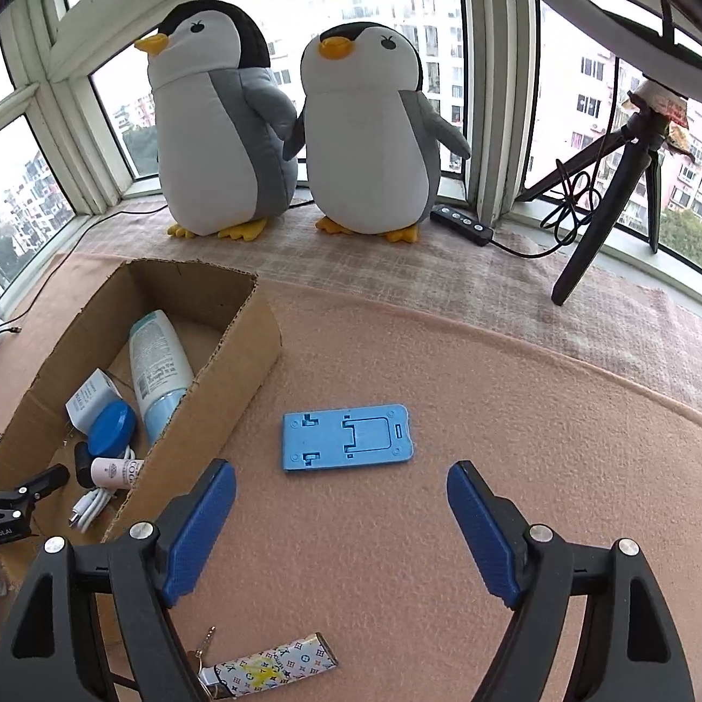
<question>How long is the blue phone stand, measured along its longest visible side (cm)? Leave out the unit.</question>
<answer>7.6</answer>
